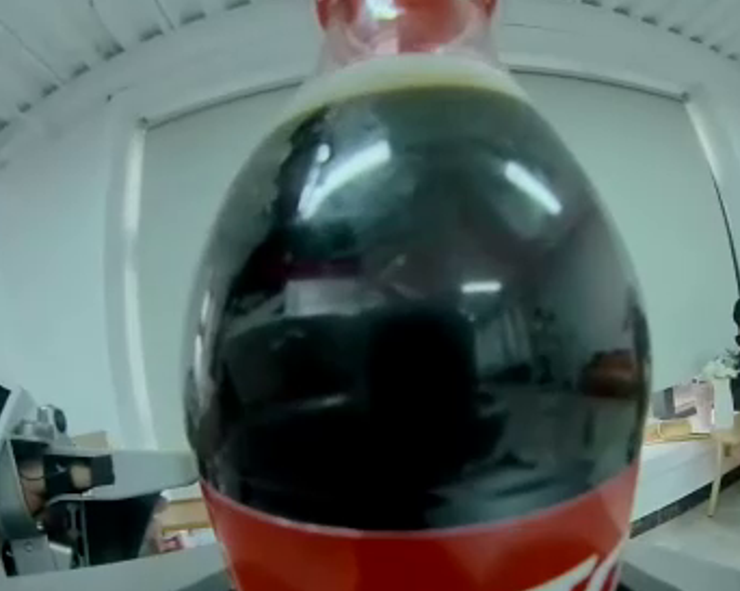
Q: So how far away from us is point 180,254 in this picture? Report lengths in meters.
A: 1.573 m
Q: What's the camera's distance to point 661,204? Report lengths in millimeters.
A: 1526 mm
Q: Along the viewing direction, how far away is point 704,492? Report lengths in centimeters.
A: 90.3 cm
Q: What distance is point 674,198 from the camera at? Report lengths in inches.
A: 60.5 in
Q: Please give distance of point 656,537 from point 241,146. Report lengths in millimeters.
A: 2762 mm
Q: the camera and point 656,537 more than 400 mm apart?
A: yes
